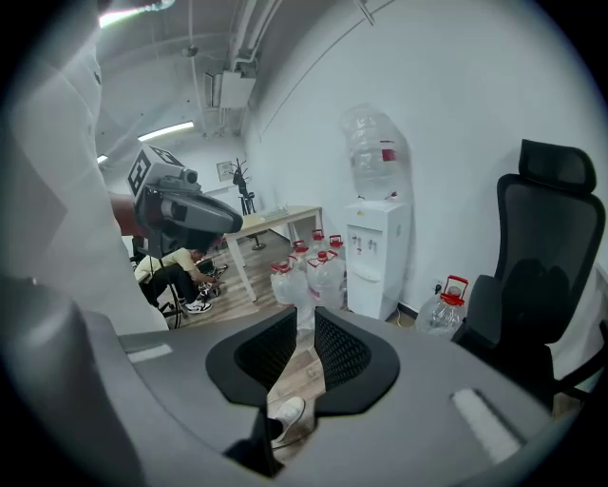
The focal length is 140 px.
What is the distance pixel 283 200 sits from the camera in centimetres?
232.7

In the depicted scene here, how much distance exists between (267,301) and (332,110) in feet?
6.056

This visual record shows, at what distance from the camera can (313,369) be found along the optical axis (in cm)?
69.9

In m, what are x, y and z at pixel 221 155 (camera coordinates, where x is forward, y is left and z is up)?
(3.548, 2.420, 2.453)

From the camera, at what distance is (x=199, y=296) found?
1.447 m

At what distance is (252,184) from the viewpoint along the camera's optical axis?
13.129 ft

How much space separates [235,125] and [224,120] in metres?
0.510

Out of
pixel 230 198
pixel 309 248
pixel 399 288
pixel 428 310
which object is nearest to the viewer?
pixel 428 310

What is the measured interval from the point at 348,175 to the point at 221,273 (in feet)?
7.301

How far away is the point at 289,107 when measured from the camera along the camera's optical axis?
1.380 meters

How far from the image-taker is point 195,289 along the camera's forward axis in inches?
52.64

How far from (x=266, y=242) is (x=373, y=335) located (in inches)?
125.97

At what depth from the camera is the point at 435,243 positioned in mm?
637

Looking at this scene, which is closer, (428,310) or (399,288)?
(428,310)

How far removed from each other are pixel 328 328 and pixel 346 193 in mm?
1173

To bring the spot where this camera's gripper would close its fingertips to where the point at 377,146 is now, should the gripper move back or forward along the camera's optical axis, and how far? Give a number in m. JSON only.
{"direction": "forward", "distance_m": 0.456}

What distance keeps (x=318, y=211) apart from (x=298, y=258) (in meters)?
0.632

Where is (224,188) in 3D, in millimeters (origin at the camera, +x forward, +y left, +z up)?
(3840, 2362, 1486)

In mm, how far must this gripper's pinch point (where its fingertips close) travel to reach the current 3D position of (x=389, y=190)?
766

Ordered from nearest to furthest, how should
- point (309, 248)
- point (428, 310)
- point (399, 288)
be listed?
point (428, 310) → point (399, 288) → point (309, 248)

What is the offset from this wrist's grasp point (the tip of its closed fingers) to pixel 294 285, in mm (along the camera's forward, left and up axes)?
(858, 61, -275)

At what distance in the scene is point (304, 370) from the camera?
27.59 inches

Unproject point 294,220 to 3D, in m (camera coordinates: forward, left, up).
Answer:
(1.427, 0.098, 0.185)

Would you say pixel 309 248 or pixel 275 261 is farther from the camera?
pixel 275 261

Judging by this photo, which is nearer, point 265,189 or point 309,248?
point 309,248

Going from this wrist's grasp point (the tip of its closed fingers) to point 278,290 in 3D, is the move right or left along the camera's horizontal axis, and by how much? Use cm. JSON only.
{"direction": "left", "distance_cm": 16.9}

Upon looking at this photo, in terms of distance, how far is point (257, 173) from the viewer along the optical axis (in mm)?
3255
